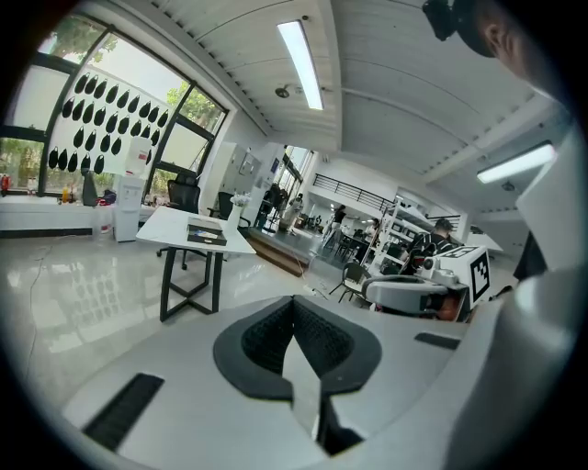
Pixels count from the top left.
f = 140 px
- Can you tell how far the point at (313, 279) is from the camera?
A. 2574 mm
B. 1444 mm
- A
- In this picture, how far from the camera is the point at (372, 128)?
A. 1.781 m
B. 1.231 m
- A
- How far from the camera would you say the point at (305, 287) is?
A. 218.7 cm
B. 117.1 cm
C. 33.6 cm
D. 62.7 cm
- A
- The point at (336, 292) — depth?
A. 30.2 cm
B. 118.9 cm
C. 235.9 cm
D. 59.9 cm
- C
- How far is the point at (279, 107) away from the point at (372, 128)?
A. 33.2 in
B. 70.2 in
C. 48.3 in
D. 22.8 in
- B
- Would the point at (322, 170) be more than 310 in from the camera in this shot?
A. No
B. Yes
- A
